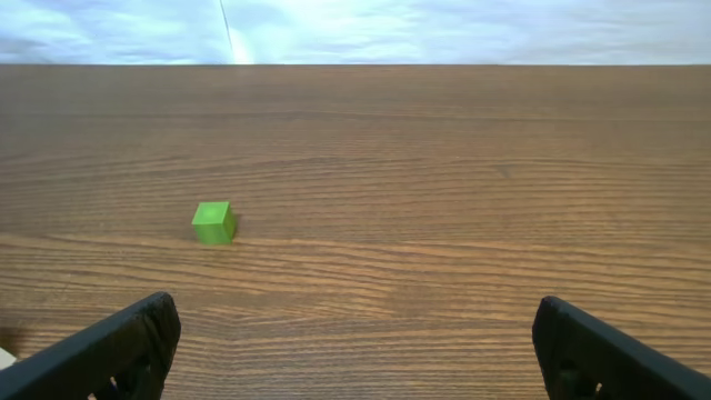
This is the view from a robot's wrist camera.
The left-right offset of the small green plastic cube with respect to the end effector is 0.123 metres left.
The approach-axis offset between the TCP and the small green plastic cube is 0.190 metres.
